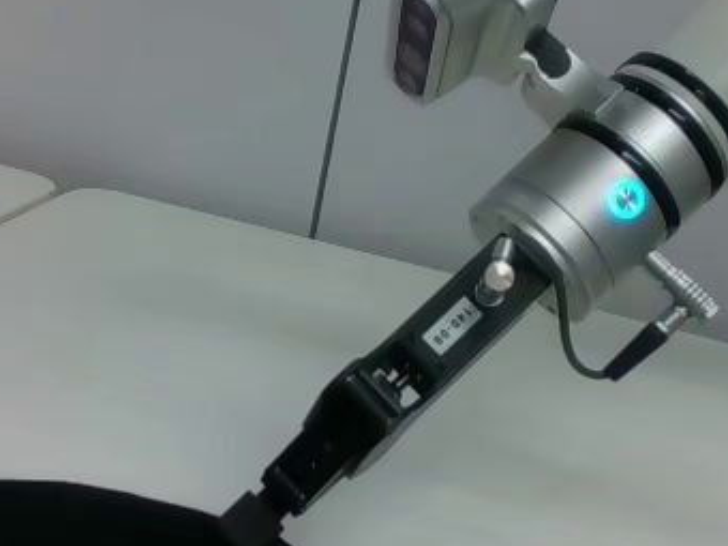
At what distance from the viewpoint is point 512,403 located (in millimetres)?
657

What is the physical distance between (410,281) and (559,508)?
275 millimetres

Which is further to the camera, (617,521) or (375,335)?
(375,335)

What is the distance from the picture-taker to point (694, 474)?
61.6 centimetres

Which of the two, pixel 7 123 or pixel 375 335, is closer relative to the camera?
pixel 375 335

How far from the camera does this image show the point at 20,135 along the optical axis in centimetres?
88.8

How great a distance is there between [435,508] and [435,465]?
0.039 m

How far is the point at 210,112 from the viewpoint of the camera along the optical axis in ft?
2.840

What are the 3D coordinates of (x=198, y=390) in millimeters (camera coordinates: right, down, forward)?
(-77, 54, 597)

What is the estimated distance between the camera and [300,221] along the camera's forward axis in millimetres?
879

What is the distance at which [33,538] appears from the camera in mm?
432

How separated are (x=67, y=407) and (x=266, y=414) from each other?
0.090m

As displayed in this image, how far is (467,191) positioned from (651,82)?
40.8 cm

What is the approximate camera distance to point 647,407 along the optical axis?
26.97 inches

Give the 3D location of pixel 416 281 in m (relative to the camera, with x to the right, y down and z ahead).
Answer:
(0.033, 0.005, 0.810)

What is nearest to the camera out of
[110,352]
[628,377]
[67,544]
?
[67,544]

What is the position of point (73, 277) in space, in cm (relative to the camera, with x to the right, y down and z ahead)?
(-15.8, 0.2, 70.3)

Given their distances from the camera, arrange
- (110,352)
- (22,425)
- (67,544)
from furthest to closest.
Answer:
(110,352)
(22,425)
(67,544)

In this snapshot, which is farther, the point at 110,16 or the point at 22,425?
the point at 110,16

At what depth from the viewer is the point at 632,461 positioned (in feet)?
2.021

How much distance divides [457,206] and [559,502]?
332mm

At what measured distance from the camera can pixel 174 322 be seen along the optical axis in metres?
0.671

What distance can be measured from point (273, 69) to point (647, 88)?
0.436 meters
